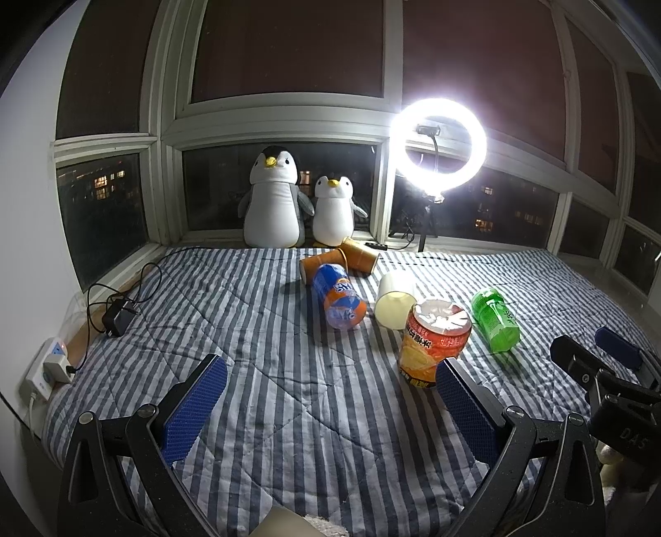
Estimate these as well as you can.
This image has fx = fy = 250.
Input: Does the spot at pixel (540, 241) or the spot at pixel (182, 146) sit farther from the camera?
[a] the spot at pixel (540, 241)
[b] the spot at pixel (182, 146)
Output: a
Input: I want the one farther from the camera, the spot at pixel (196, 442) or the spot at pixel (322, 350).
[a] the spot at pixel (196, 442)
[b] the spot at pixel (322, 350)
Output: b
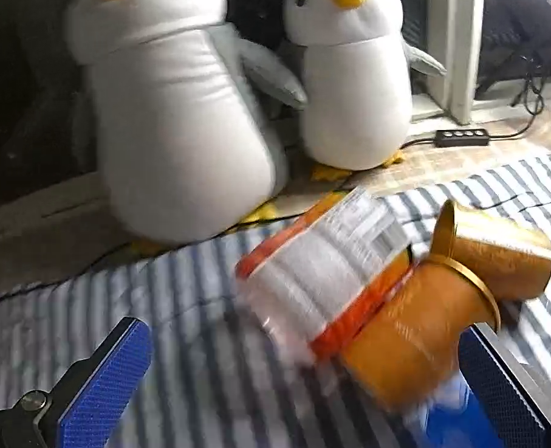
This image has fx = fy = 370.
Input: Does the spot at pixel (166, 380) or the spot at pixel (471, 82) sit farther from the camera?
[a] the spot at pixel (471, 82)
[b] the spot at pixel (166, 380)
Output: a
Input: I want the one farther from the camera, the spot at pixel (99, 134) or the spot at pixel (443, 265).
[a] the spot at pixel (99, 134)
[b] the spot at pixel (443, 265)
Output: a
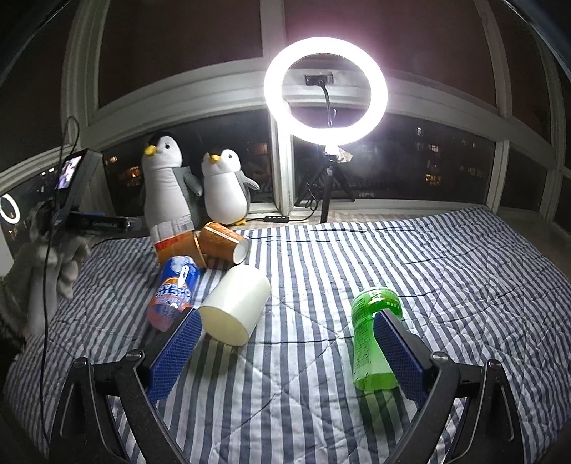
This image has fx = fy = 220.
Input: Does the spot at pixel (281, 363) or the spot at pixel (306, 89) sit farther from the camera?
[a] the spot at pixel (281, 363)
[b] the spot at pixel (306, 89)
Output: b
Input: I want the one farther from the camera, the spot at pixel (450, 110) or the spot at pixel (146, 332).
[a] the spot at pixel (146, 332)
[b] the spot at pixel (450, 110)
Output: b
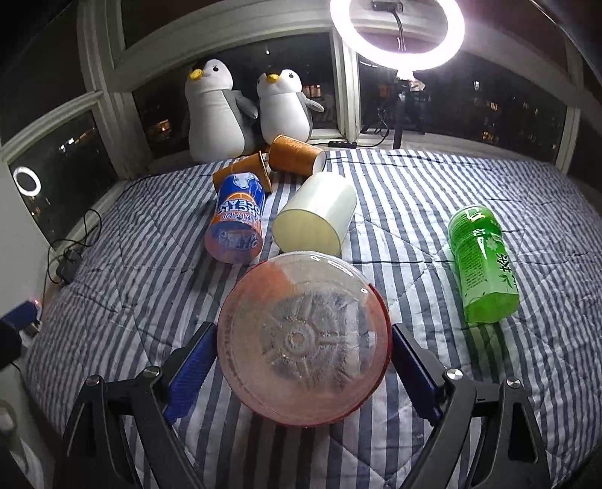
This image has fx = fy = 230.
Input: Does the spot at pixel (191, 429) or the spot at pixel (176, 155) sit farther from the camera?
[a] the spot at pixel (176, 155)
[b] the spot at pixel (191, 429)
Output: a
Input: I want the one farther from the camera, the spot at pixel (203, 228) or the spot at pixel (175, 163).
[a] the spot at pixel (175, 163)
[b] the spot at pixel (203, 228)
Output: a
